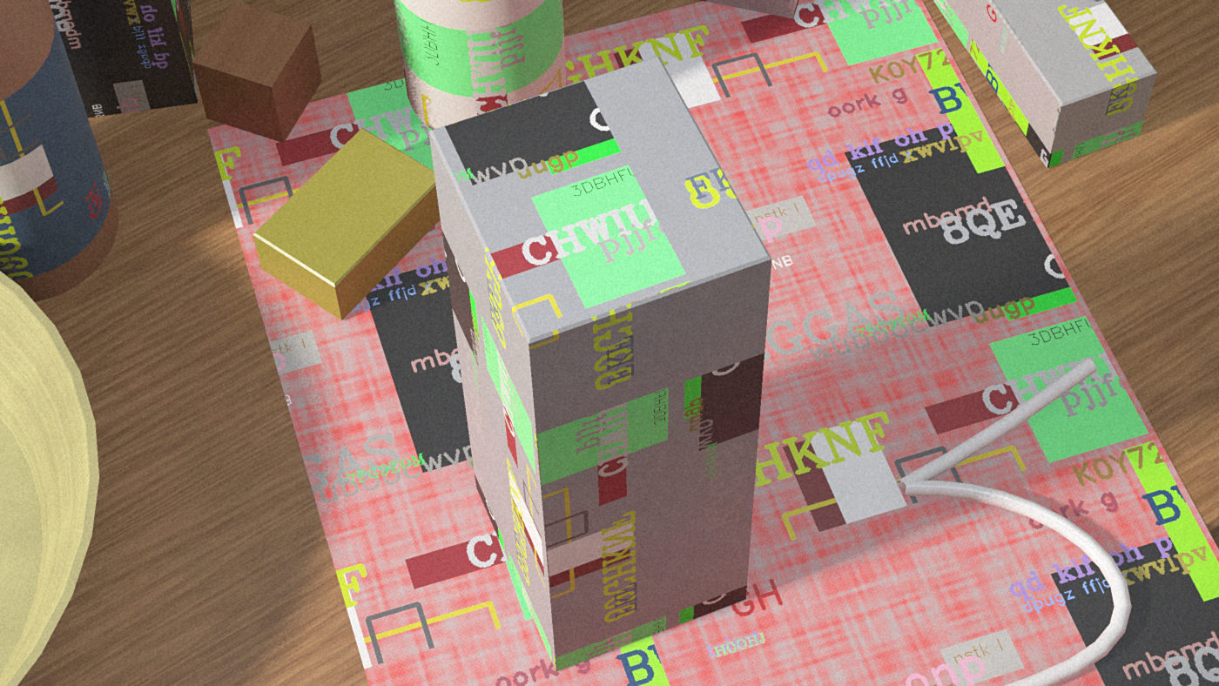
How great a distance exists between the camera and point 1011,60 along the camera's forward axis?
32.36 inches

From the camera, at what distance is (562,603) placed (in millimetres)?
680

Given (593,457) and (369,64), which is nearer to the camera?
(593,457)

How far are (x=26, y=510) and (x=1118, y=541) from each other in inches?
14.32

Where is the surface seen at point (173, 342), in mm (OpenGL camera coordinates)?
(-154, 0, -790)

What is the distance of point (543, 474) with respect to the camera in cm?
61.2

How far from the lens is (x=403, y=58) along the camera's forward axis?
2.687ft

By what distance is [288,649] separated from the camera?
28.50 inches

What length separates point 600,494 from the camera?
0.63 metres

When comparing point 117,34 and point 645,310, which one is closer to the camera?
point 645,310

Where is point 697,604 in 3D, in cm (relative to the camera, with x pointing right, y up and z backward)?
(2.8, -8.4, -71.8)

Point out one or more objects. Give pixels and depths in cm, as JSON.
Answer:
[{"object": "box", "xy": [607, 353], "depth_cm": 57.5}, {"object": "cube", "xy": [258, 70], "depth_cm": 81.5}]

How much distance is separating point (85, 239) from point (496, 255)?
0.27 m

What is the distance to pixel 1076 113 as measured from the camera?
0.80m

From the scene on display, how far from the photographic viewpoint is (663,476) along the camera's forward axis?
2.100 ft

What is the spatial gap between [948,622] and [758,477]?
0.265 feet

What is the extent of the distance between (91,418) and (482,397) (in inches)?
5.51

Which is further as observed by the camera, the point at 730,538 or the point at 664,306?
the point at 730,538
